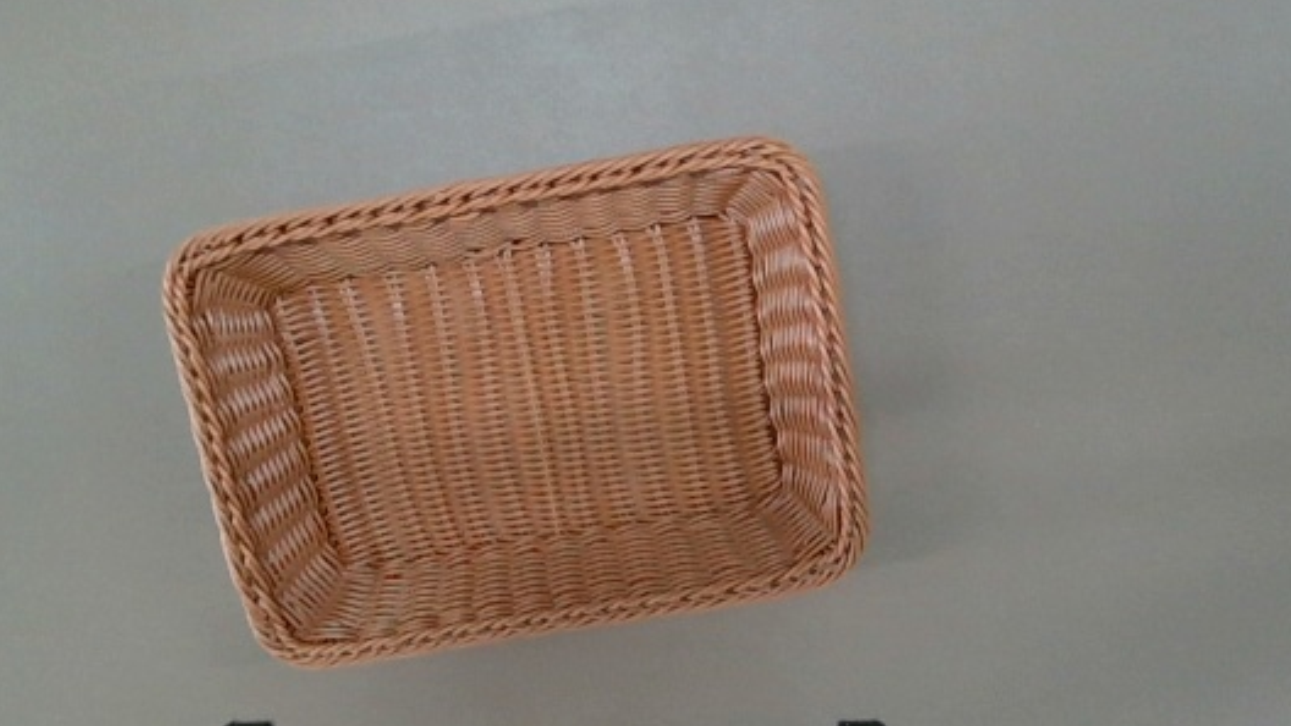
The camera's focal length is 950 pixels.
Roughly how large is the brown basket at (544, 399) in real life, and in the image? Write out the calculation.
True size ≈ 34.0 cm
Opposite edges: (204, 461), (845, 351)
Size in the image = √((845 − 204)² + (461 − 351)²) = 650 px
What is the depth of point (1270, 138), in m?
0.535
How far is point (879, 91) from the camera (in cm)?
53.0
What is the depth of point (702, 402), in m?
0.554
